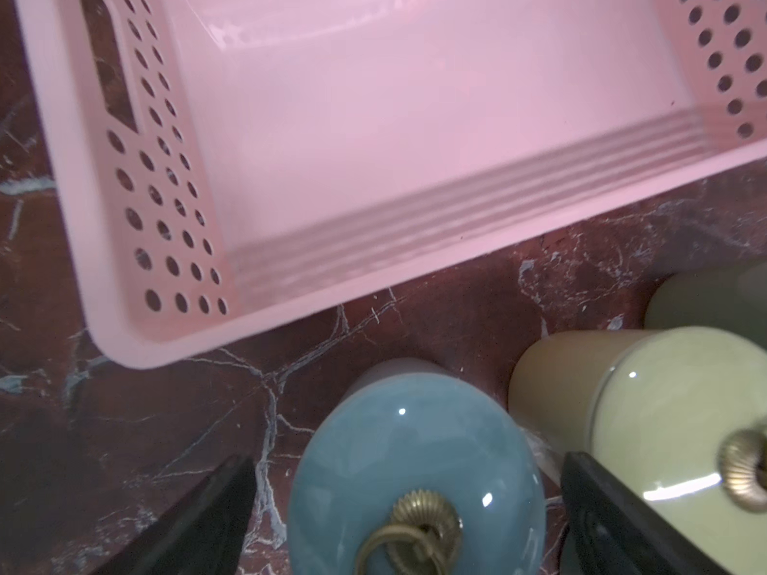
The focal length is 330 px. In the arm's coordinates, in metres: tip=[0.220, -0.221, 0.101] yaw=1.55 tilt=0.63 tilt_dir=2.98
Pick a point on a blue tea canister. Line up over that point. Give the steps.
Blue tea canister: pixel (416, 462)
Spot straight below the gripper: (407, 466)
Gap right in the picture ≈ 0.000 m
Gap up in the picture ≈ 0.007 m
Picture right, in the arm's axes = (cos(yaw), sin(yaw)) = (cos(1.55), sin(1.55)) = (0.021, 1.000)
Picture up, in the arm's axes = (-sin(yaw), cos(yaw)) = (-1.000, 0.021)
Move = gap right × picture right + gap up × picture up = 0.000 × (0.021, 1.000) + 0.007 × (-1.000, 0.021) = (-0.007, 0.000) m
Target = tip + move = (0.220, -0.221) + (-0.007, 0.000) = (0.213, -0.221) m
Distance to move = √((-0.007)² + 0.000²) = 0.007 m
Lined up already (within 0.02 m)? 0.007 < 0.02, so yes
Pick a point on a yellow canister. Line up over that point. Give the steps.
Yellow canister: pixel (673, 411)
Spot straight below the gripper: (407, 466)
Gap right in the picture ≈ 0.086 m
Gap up in the picture ≈ 0.013 m
Picture right, in the arm's axes = (cos(yaw), sin(yaw)) = (cos(1.55), sin(1.55)) = (0.021, 1.000)
Picture up, in the arm's axes = (-sin(yaw), cos(yaw)) = (-1.000, 0.021)
Move = gap right × picture right + gap up × picture up = 0.086 × (0.021, 1.000) + 0.013 × (-1.000, 0.021) = (-0.011, 0.086) m
Target = tip + move = (0.220, -0.221) + (-0.011, 0.086) = (0.209, -0.135) m
Distance to move = √((-0.011)² + 0.086²) = 0.087 m
Lined up already (within 0.02 m)? 0.087 ≥ 0.02, so no
